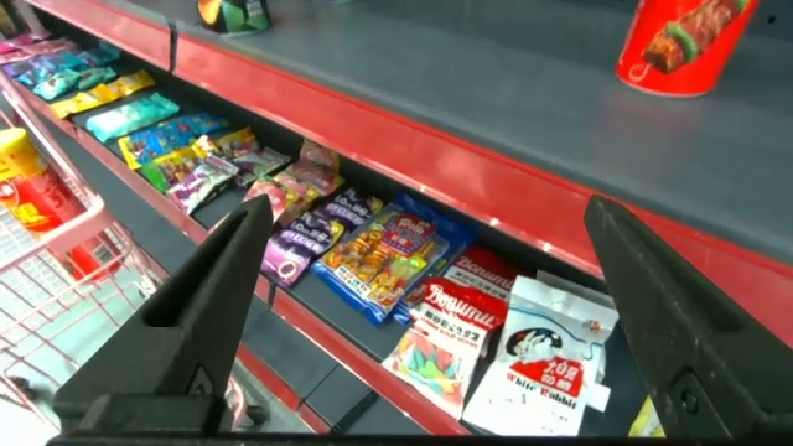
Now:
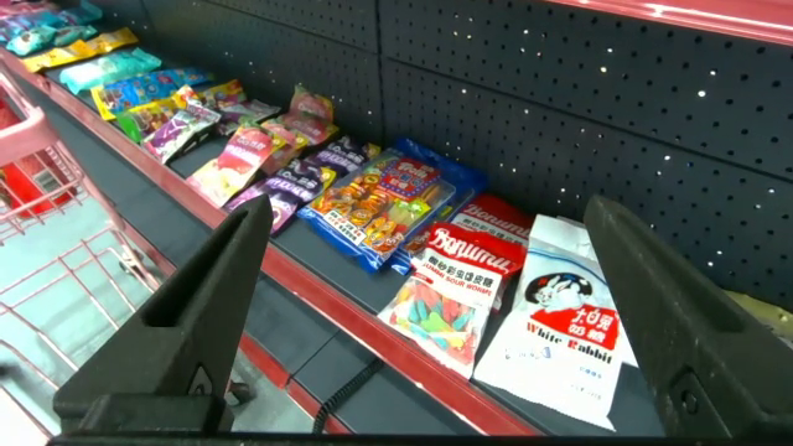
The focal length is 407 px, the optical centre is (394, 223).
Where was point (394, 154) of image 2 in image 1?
[395, 209]
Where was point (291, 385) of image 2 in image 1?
[303, 409]
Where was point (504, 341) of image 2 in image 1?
[488, 388]
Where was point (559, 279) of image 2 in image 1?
[535, 333]
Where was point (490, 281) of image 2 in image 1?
[476, 336]
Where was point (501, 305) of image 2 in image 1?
[485, 356]
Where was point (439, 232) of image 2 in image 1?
[434, 288]
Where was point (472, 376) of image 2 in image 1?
[462, 417]
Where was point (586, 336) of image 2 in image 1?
[556, 385]
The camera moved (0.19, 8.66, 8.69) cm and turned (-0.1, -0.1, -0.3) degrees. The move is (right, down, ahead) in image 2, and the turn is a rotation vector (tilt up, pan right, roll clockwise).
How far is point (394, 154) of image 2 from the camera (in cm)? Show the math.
Match in image 1: (395, 209)
Lens distortion: small
Corrected for the turn = (395, 209) rotated by (0.1, 0.1, 0.3) degrees = (396, 208)
Shift in y = 208 − 154 = 54 px
Pixels from centre = 208 − 223 = -15 px
Depth = (focal length × move down − pixels from centre × move ahead) ÷ shift = (407 × 8.66 − (-15) × 8.69) ÷ 54 = (3524.62 − (-130.35)) ÷ 54 = 3654.97 ÷ 54 = 67.7 cm
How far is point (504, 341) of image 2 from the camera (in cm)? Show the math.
Match in image 1: (488, 388)
Lens distortion: small
Corrected for the turn = (488, 388) rotated by (0.1, 0.1, 0.3) degrees = (488, 388)
Shift in y = 388 − 341 = 47 px
Pixels from centre = 388 − 223 = 165 px
Depth = (focal length × move down − pixels from centre × move ahead) ÷ shift = (407 × 8.66 − 165 × 8.69) ÷ 47 = (3524.62 − 1433.85) ÷ 47 = 2090.77 ÷ 47 = 44.5 cm
